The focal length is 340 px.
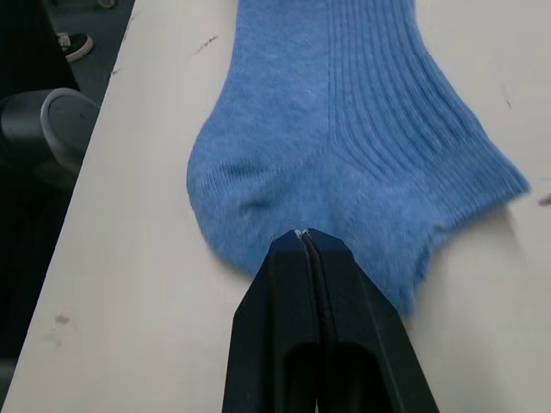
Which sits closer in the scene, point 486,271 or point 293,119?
point 486,271

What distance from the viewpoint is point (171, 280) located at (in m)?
0.104

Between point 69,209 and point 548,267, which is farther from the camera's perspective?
point 69,209

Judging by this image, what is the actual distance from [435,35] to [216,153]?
113 millimetres

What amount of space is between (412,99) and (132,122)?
0.111 metres

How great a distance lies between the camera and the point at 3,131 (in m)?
0.258

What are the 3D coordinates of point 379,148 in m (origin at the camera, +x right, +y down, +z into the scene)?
(0.035, -0.019, 0.114)

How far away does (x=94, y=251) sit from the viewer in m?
0.112

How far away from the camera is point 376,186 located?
0.346 feet

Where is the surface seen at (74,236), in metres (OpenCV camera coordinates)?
(-0.070, 0.011, 0.115)

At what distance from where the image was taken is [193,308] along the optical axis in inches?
3.90

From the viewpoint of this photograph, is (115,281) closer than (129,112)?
Yes

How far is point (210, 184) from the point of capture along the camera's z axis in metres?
0.109

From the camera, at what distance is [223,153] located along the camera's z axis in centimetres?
11.5

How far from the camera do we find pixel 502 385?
0.084 metres

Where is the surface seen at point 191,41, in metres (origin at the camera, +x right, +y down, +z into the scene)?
(-0.041, -0.079, 0.160)

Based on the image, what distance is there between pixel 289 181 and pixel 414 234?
4.2cm

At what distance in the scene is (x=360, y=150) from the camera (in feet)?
0.376

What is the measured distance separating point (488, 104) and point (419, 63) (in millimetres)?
31

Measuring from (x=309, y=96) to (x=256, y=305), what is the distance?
89mm

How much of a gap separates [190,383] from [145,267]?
0.124 ft
